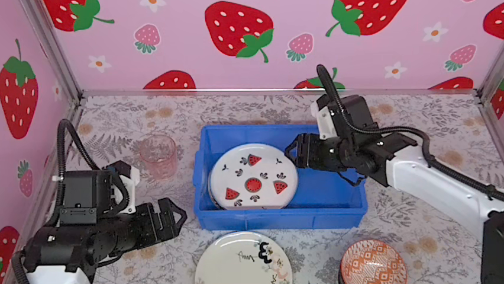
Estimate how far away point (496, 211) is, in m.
0.50
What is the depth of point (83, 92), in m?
1.27
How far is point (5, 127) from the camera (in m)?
0.96
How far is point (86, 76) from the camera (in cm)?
122.3
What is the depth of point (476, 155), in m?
1.11
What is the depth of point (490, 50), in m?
1.17
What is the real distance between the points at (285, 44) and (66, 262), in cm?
81.7
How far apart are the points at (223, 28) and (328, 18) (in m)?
0.27
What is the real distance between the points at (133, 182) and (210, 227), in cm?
28.8
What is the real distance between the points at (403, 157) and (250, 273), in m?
0.43
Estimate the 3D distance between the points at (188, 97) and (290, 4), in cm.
39.0
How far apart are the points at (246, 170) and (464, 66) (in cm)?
69.7
